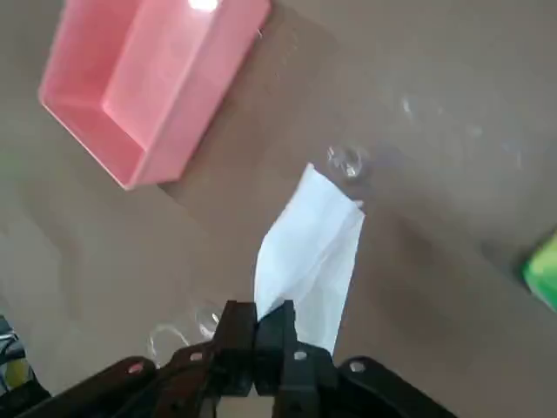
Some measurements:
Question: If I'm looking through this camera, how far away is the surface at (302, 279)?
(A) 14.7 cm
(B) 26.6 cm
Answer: (A) 14.7 cm

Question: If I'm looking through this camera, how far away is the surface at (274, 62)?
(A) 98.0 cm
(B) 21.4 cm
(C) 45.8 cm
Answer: (C) 45.8 cm

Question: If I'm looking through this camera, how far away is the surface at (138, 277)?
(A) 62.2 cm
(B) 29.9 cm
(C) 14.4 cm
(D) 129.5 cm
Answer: (A) 62.2 cm

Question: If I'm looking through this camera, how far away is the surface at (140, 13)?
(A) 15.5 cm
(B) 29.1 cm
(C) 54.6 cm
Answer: (C) 54.6 cm

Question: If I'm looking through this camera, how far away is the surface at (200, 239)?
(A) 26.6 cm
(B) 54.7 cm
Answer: (B) 54.7 cm

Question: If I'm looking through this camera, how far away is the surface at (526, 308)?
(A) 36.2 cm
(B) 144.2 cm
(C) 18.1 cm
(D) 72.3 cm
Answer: (A) 36.2 cm

